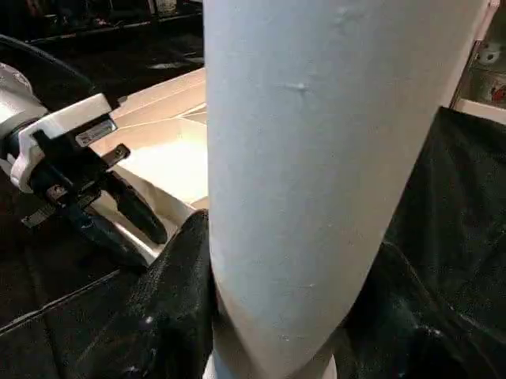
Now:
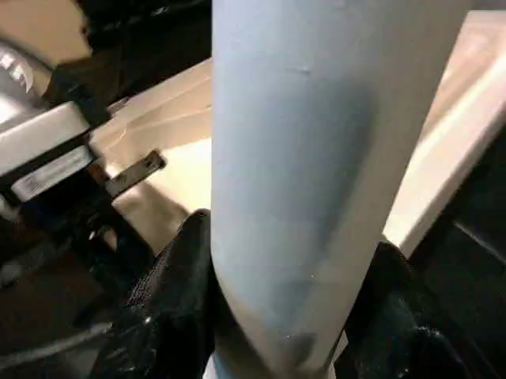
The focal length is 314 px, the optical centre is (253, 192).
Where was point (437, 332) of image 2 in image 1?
on the gripper
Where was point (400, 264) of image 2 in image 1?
on the gripper
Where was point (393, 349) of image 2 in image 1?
on the gripper
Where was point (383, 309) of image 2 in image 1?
on the gripper
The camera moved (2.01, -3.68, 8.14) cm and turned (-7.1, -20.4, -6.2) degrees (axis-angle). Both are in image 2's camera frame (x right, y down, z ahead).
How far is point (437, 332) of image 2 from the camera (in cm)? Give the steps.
Match in image 1: it moves with the camera, so can't triangulate
Depth ≈ 5.7 cm
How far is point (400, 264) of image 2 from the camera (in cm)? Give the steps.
Match in image 1: it moves with the camera, so can't triangulate
Depth ≈ 7.3 cm
